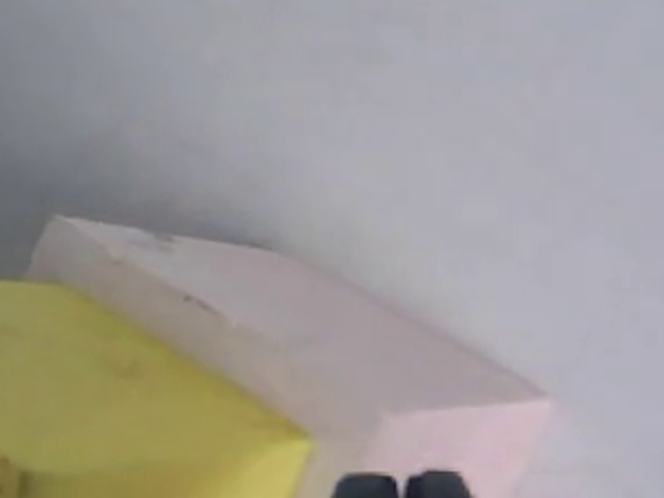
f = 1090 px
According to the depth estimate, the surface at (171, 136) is 30.0cm from the camera.
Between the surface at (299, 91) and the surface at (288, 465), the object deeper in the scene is the surface at (299, 91).
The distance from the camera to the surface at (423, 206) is 25.8cm.
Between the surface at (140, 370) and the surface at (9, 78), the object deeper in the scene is the surface at (9, 78).
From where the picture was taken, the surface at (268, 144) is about 28.3cm away.
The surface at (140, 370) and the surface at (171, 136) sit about 13.8cm from each other.
